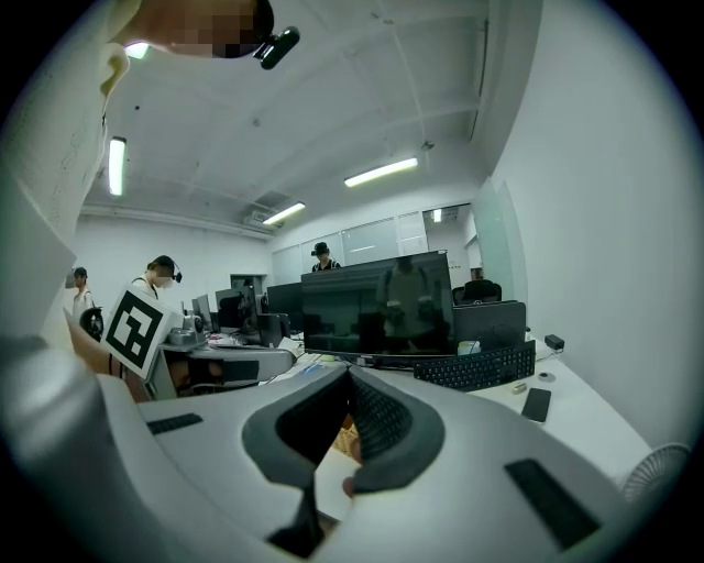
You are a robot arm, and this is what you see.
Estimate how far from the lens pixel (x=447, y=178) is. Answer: 254 cm
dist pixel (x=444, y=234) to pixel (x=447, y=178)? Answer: 107 cm
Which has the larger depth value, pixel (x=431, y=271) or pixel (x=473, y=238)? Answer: Pixel (x=473, y=238)
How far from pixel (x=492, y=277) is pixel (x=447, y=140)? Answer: 278 cm
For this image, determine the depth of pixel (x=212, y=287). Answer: 330 cm
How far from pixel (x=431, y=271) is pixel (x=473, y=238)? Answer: 295 cm
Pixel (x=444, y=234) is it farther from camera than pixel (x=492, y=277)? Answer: Yes
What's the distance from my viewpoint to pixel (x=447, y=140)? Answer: 241 cm
